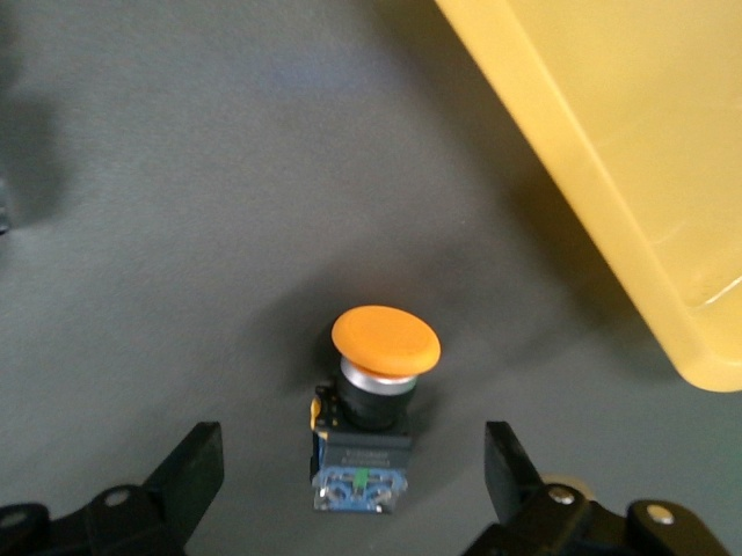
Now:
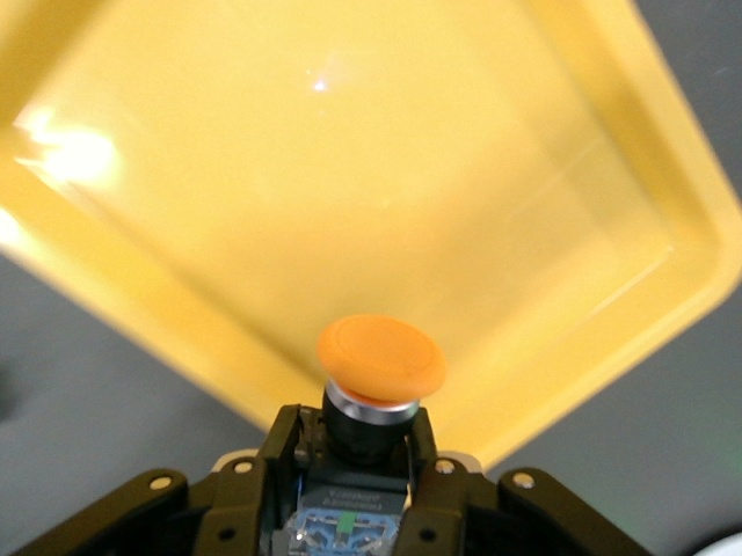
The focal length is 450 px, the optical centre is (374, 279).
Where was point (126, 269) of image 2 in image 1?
out of view
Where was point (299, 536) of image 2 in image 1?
moved
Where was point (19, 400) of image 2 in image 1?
[101, 165]
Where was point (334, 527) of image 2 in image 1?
moved
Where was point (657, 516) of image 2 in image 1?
out of view
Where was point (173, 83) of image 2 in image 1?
out of view
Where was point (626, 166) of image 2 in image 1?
out of view
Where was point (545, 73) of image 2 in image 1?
out of view
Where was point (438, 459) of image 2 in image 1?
on the gripper
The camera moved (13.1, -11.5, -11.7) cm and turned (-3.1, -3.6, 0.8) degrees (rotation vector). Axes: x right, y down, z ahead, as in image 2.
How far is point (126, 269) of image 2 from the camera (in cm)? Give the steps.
Match in image 1: out of view, so can't triangulate
Estimated depth ≈ 22.1 cm
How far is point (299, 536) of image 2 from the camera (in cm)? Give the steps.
Match in image 1: it moved, so can't triangulate
Estimated depth ≈ 14.0 cm
